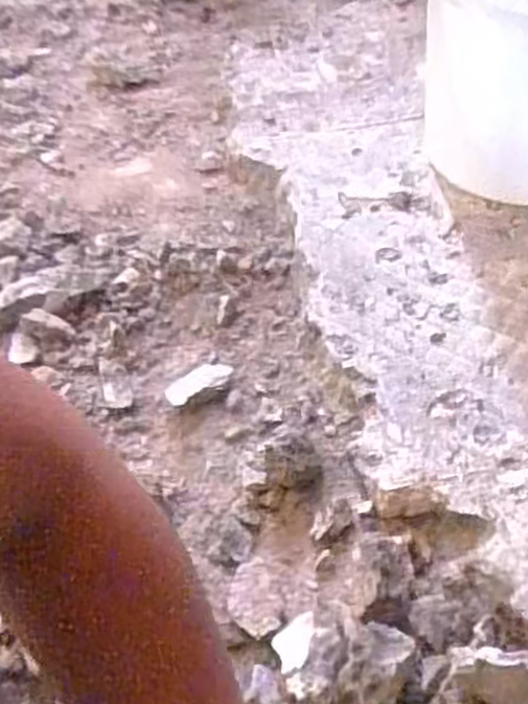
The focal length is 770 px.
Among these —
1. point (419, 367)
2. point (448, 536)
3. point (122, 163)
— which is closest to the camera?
point (448, 536)

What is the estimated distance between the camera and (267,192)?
2.996ft

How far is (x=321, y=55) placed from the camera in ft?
3.487

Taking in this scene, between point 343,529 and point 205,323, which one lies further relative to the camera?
point 205,323

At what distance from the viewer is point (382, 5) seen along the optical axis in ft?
3.783

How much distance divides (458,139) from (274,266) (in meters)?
0.252

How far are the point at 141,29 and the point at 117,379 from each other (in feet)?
2.328

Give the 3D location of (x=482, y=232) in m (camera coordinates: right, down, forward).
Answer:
(0.232, -0.126, 0.794)

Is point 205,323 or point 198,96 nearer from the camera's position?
point 205,323

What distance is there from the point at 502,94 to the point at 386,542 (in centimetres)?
47.2

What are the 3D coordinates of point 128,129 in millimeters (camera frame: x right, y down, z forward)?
(-186, -306, 1051)

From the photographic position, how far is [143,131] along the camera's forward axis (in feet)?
3.431

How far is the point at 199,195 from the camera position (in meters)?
0.932

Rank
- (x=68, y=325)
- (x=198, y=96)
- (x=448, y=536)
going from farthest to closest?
(x=198, y=96), (x=68, y=325), (x=448, y=536)

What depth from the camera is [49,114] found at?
1050mm

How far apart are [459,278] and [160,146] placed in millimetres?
473

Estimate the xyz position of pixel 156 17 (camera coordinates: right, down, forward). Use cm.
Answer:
(-17.3, -53.8, 121.8)

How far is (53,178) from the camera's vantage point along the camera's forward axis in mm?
950

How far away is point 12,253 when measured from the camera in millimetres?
843

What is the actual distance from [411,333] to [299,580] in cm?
24.8

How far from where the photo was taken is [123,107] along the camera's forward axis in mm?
1072

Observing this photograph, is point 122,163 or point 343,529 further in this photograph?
point 122,163

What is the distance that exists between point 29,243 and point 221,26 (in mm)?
573
